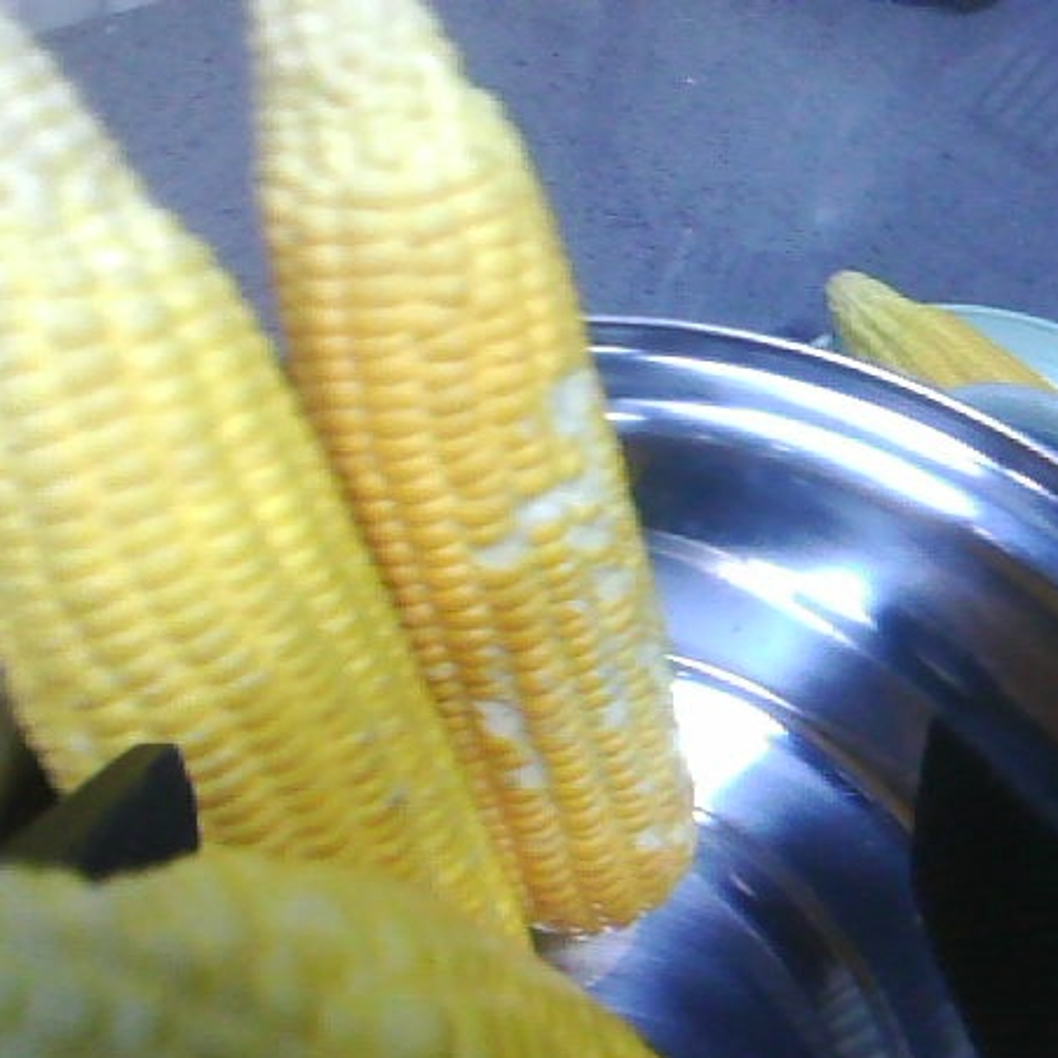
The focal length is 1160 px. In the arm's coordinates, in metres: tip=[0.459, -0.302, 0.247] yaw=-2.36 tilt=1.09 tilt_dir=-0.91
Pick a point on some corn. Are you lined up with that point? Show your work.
Corn: at (165, 573)
Spot straight below the gripper: (506, 907)
Offset right in the image: about -0.045 m
Offset up in the image: about 0.025 m
Image right, in the arm's axes = (cos(yaw), sin(yaw)) = (cos(-2.36), sin(-2.36)) = (-0.710, -0.704)
Image up, in the arm's axes = (-sin(yaw), cos(yaw)) = (0.704, -0.710)
Move = offset right * image right + offset up * image up = -0.045 * (-0.710, -0.704) + 0.025 * (0.704, -0.710) = (0.050, 0.014) m
Target = tip + move = (0.459, -0.302) + (0.050, 0.014) = (0.509, -0.288) m
Distance to move = sqrt(0.050^2 + 0.014^2) = 0.052 m
Lined up (within 0.02 m)? 0.052 >= 0.02, so no
